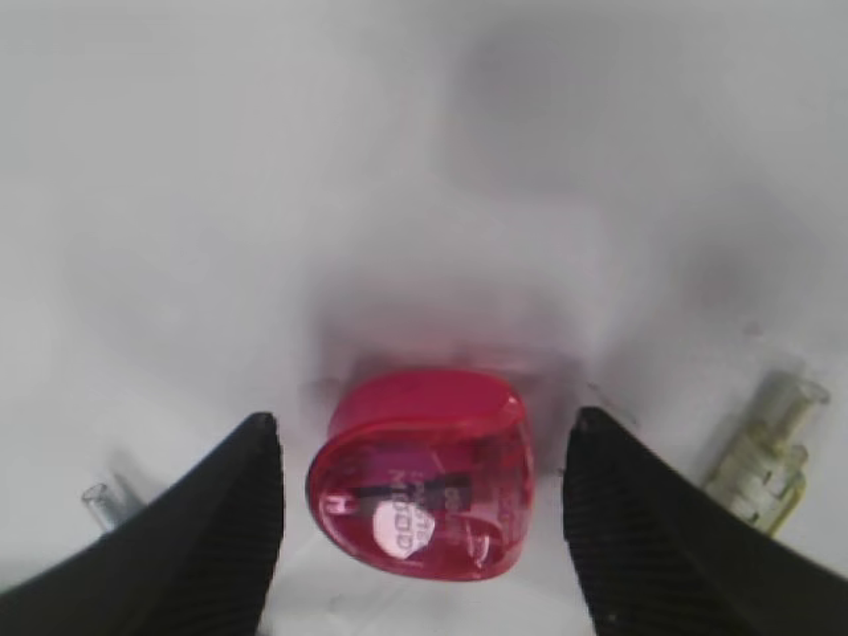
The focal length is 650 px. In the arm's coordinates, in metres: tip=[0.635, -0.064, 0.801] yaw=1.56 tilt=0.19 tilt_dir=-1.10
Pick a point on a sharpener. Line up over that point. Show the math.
Sharpener: at (424, 478)
Where the gripper would land: (420, 430)
Error right in the picture ≈ 0.002 m
Error up in the picture ≈ -0.002 m
Picture right, in the arm's axes = (cos(yaw), sin(yaw)) = (cos(1.56), sin(1.56)) = (0.011, 1.000)
Picture up, in the arm's axes = (-sin(yaw), cos(yaw)) = (-1.000, 0.011)
Move = error right · picture right + error up · picture up = 0.002 · (0.011, 1.000) + (-0.002) · (-1.000, 0.011) = (0.002, 0.002) m
New position = tip + move = (0.635, -0.064) + (0.002, 0.002) = (0.637, -0.062) m
Distance to move = √(0.002² + 0.002²) = 0.003 m
Lined up before moving (within 0.02 m)? 0.003 < 0.02, so yes
